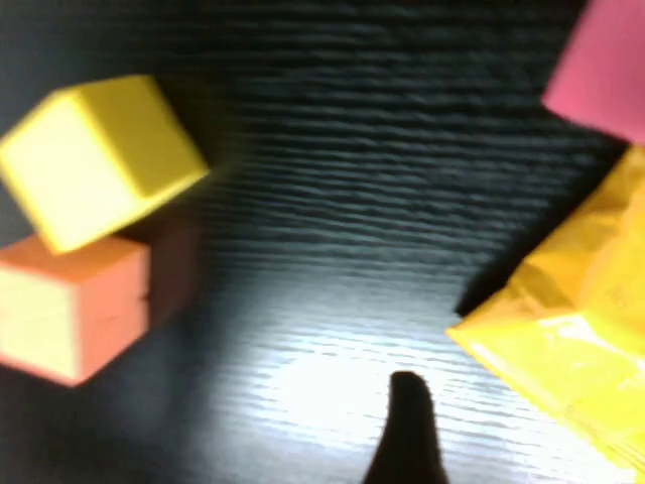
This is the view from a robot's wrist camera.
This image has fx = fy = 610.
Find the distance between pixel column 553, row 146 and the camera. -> 6.3 in
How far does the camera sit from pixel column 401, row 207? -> 7.0 in
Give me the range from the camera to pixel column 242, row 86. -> 7.1 in
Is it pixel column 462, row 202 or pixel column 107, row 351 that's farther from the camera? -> pixel column 107, row 351
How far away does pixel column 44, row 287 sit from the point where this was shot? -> 7.1 in
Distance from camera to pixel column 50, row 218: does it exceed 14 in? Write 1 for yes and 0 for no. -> 0
